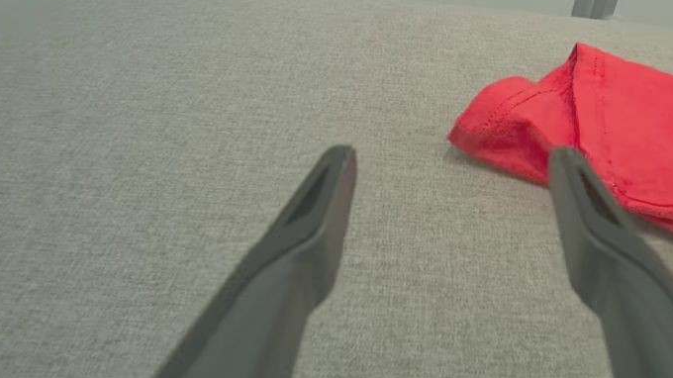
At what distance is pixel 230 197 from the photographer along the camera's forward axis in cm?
22.2

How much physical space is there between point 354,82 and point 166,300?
0.15 meters

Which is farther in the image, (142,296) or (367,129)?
(367,129)

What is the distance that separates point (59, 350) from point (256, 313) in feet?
0.44

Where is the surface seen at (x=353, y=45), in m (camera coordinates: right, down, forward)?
(0.011, -0.095, 0.317)

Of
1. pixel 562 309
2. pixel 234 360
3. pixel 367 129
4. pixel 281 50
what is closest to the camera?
pixel 234 360

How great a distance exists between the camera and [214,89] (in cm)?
28.1

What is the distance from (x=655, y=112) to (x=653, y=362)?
20.8 cm

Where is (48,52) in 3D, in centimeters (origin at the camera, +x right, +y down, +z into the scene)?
(-17.1, -8.3, 32.0)

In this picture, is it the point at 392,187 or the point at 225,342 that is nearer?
the point at 225,342

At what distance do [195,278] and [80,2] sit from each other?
28.2cm

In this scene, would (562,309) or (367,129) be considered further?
(367,129)

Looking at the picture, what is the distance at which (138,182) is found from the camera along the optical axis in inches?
9.15

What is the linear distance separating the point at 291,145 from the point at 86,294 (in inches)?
3.96

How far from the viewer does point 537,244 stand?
19.4 cm

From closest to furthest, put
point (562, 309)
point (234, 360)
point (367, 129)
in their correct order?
point (234, 360)
point (562, 309)
point (367, 129)

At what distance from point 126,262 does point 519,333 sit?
148mm

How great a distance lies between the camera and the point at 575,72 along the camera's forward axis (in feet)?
0.78

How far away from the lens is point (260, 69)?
0.29 meters

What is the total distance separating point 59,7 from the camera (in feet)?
1.22

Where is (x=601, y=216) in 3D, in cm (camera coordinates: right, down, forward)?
(4.8, 0.6, 8.2)

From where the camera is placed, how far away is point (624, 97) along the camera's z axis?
0.738 feet

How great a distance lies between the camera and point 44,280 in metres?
0.20
